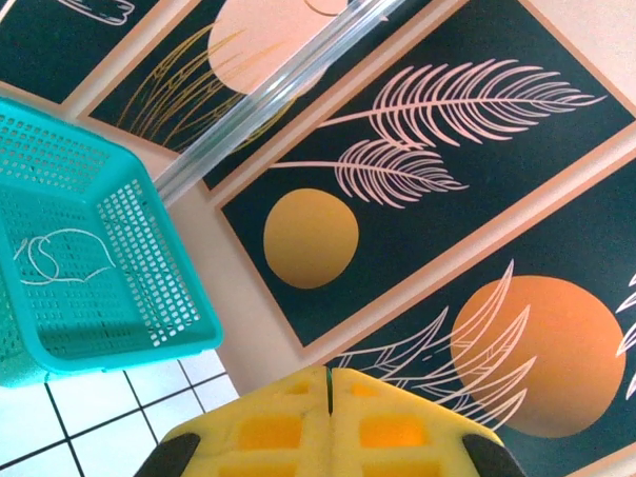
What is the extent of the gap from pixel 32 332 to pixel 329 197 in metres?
0.49

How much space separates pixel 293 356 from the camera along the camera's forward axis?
2.397 ft

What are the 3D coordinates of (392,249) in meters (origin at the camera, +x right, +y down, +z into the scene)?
(0.122, 0.017, 0.687)

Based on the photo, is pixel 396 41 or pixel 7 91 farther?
pixel 396 41

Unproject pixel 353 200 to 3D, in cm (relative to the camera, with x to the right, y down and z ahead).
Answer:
(6.0, -6.5, 71.6)

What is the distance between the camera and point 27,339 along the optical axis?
0.33 m

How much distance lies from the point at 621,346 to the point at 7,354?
72.3cm

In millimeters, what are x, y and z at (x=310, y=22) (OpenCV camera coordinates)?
(-13, -358, 686)

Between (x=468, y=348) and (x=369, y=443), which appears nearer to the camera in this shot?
(x=369, y=443)

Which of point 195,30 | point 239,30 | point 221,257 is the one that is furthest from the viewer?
point 221,257

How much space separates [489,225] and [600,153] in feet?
0.59

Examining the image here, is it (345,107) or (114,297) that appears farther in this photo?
(345,107)

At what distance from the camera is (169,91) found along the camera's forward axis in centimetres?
64.6

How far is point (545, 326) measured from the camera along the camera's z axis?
0.60 meters

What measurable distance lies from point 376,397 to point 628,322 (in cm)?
64.5

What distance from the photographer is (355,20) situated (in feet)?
2.31

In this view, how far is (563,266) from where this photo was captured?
596 millimetres

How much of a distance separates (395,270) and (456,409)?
23.2 cm

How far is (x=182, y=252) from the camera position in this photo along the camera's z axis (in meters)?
0.60

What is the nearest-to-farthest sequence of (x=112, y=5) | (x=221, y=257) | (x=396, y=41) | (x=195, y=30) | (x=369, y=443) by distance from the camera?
(x=369, y=443) < (x=112, y=5) < (x=195, y=30) < (x=396, y=41) < (x=221, y=257)

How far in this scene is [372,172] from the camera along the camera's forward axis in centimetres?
70.7

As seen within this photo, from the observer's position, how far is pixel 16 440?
0.38m

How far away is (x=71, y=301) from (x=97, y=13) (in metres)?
0.35
